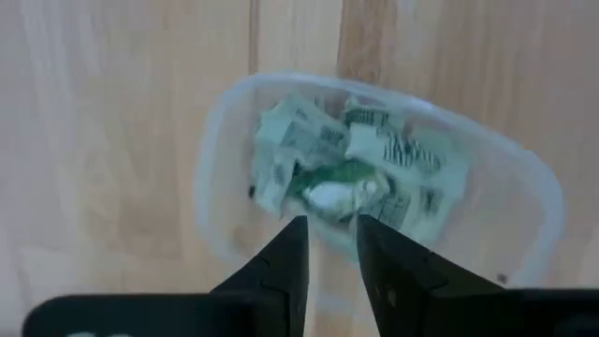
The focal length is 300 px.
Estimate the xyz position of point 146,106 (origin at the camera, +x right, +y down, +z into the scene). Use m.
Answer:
(-0.092, -0.039, 0.178)

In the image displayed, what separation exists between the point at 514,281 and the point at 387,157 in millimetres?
104

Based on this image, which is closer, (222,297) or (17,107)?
(222,297)

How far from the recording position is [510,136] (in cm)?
14.5

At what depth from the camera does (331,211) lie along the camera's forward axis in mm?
151

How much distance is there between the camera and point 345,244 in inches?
6.61

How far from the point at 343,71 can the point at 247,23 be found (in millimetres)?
55

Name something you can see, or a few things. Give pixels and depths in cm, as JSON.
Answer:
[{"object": "tub", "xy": [217, 140], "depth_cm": 17.6}, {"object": "sachets", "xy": [375, 149], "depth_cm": 14.3}]

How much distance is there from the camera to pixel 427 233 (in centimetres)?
16.5

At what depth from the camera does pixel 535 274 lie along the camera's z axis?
6.39 inches

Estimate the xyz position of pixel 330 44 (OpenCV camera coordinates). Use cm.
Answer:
(1.4, -6.3, 14.9)

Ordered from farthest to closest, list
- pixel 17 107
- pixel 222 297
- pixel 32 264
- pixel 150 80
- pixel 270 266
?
pixel 32 264, pixel 17 107, pixel 150 80, pixel 270 266, pixel 222 297

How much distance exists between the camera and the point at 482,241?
162mm

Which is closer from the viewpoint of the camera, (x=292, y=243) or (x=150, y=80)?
(x=292, y=243)

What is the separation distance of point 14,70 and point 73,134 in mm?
51

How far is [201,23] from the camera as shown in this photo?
15.8 cm

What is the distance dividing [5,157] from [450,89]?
11.40 inches

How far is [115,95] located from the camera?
0.18 m
